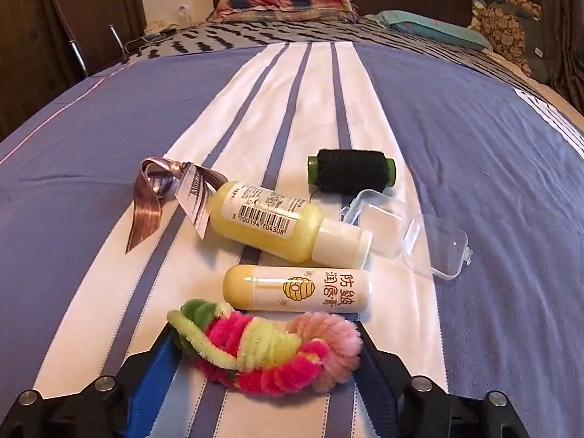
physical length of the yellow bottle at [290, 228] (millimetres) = 80
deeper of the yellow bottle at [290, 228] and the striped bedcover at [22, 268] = striped bedcover
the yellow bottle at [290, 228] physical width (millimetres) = 30
